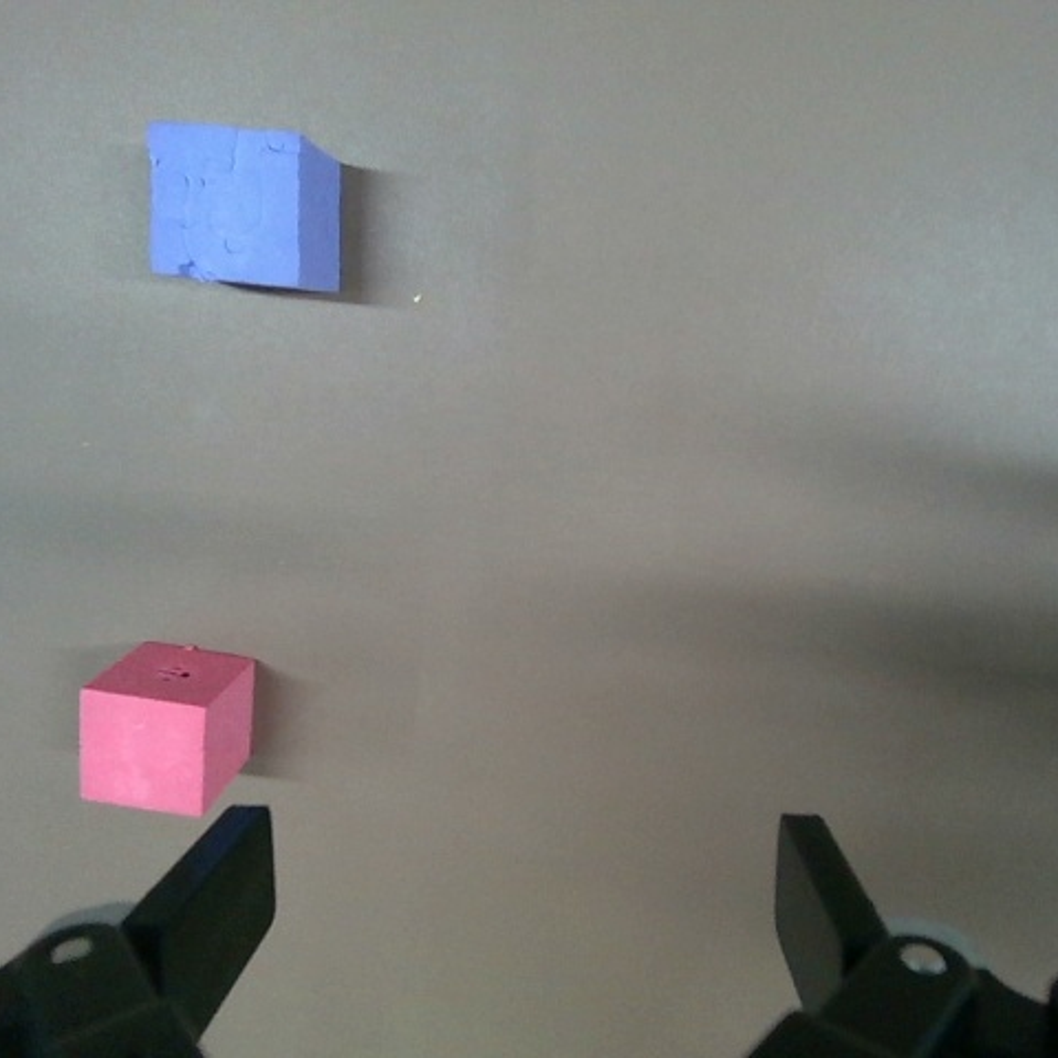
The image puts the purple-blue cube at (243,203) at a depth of 13.4 inches.
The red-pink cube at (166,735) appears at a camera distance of 15.8 inches.
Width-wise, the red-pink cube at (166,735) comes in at 3.4 inches.
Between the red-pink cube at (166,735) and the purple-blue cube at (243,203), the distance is 9.6 inches.
